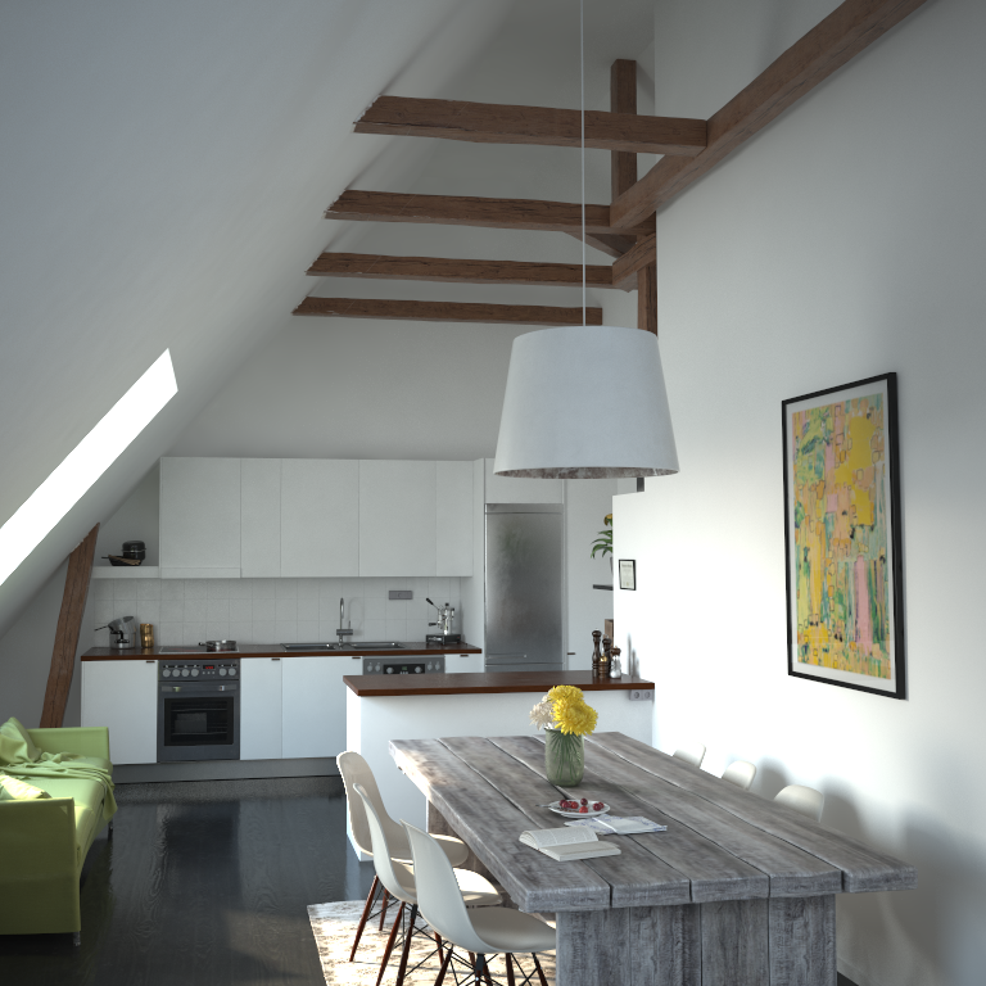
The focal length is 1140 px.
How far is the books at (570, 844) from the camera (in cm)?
336.9
